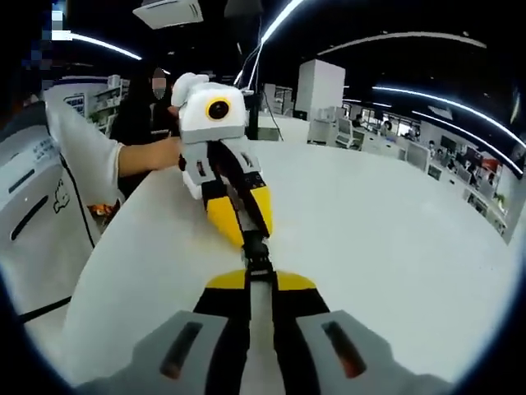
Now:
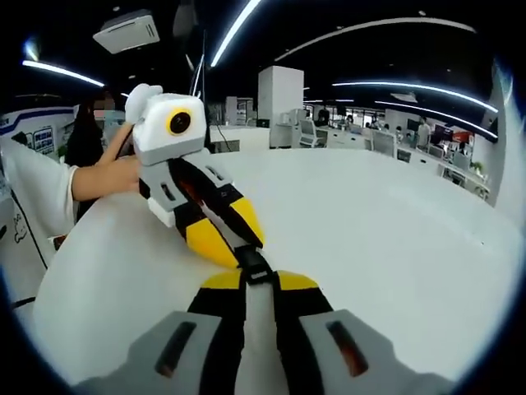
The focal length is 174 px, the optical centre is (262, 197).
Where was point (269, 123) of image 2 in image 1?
[307, 115]
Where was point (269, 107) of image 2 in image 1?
[309, 100]
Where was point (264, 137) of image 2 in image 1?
[302, 129]
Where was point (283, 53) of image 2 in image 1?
[327, 49]
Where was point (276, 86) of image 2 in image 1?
[317, 81]
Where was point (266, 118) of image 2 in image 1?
[304, 111]
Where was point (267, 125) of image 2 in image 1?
[304, 118]
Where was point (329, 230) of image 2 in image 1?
[380, 233]
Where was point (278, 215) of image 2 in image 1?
[342, 214]
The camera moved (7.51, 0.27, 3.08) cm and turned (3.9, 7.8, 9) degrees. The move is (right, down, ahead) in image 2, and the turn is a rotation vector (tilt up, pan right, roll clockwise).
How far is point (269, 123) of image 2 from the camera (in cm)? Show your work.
Match in image 1: (307, 115)
Lens distortion: too large to triangulate
Depth ≈ 455.1 cm
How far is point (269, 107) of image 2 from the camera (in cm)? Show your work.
Match in image 1: (309, 100)
Lens distortion: too large to triangulate
Depth ≈ 438.7 cm
